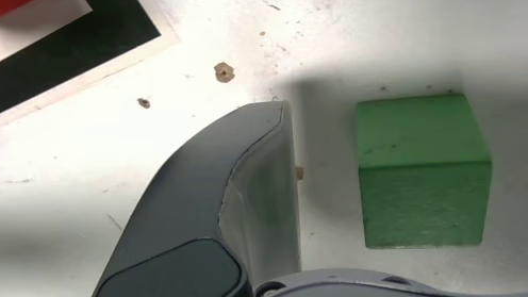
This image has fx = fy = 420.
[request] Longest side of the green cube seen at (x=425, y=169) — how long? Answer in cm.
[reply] 5.4 centimetres
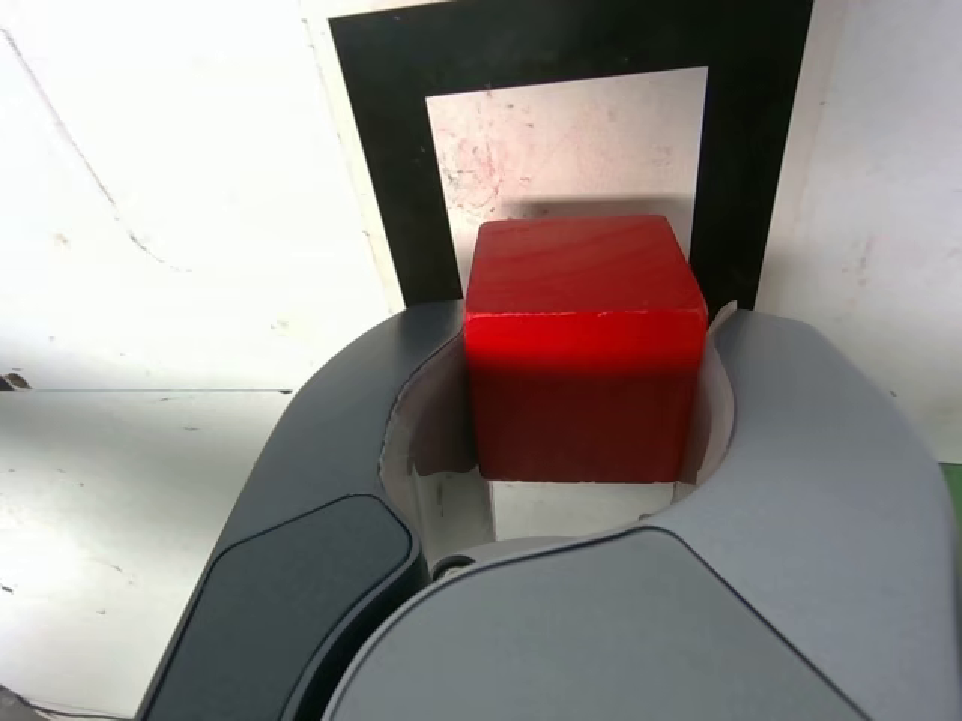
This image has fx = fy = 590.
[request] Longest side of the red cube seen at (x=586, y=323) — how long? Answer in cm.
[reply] 5.5 centimetres
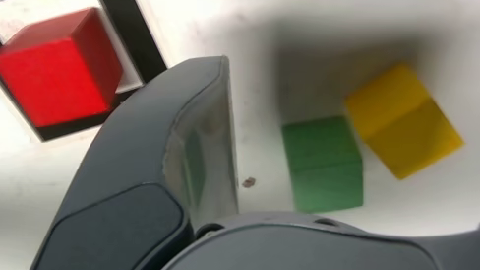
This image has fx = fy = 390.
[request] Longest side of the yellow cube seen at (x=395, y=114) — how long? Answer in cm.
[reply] 5.4 centimetres
